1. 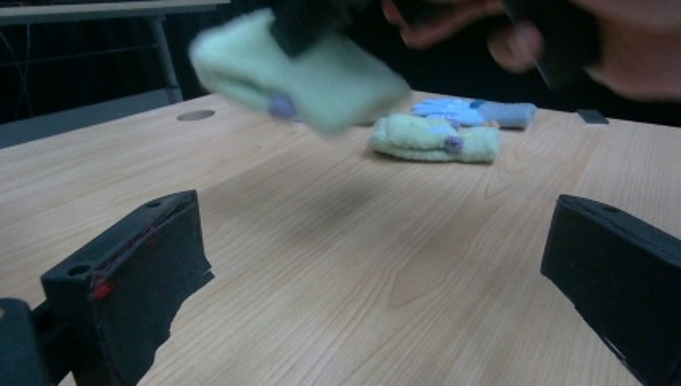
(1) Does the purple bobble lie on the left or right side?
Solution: right
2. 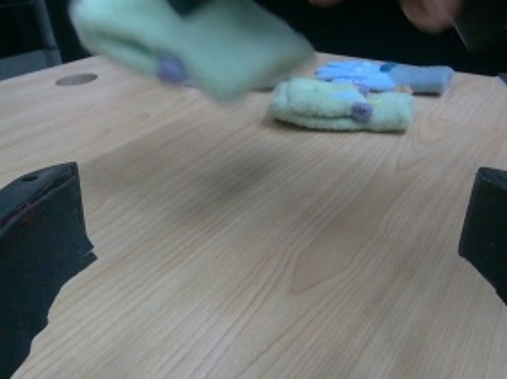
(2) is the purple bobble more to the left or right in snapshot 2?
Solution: right
